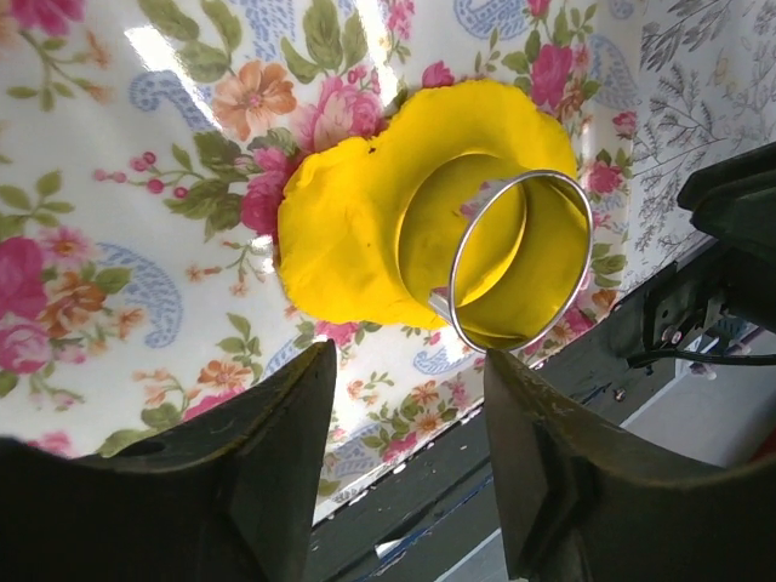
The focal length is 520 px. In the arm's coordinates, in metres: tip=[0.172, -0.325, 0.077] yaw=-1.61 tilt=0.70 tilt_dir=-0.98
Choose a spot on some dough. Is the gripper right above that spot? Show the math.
Dough: pixel (344, 230)
Spot straight below the gripper: (325, 288)
Offset right in the picture ≈ 0.007 m
Offset up in the picture ≈ 0.021 m
Picture right, in the arm's axes = (cos(yaw), sin(yaw)) = (cos(-1.61), sin(-1.61)) = (-0.039, -0.999)
Picture up, in the arm's axes = (-sin(yaw), cos(yaw)) = (0.999, -0.039)
Move = offset right × picture right + offset up × picture up = 0.007 × (-0.039, -0.999) + 0.021 × (0.999, -0.039) = (0.021, -0.008) m
Goal = tip + move = (0.172, -0.325) + (0.021, -0.008) = (0.193, -0.333) m
Length of the move = √(0.021² + (-0.008)²) = 0.022 m
Lined up (within 0.02 m)? 0.022 ≥ 0.02, so no
